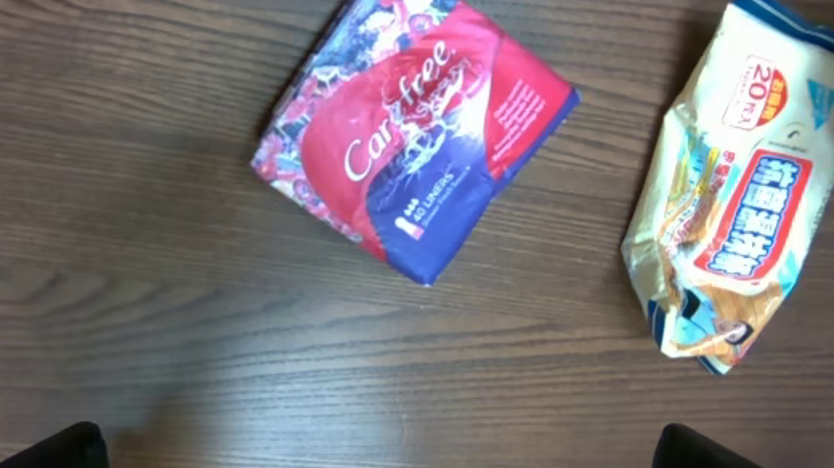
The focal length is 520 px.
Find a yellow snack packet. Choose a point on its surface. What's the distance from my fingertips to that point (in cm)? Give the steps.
Where the fingertips would meet: pixel (366, 453), depth ≈ 9.5 cm
Yellow snack packet: pixel (736, 181), depth ≈ 31.5 cm
Ahead = object depth - fingertip depth = 31.5 - 9.5 = 22.0 cm
Right of the fingertips ≈ 22.4 cm
Down from the fingertips ≈ -8.7 cm
Straight-line distance = √(ahead² + right² + down²) = √(22.0² + 22.4² + (-8.7)²) = 32.6 cm
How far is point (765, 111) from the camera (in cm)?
30.2
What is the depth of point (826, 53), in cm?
29.5
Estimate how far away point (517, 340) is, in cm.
36.3
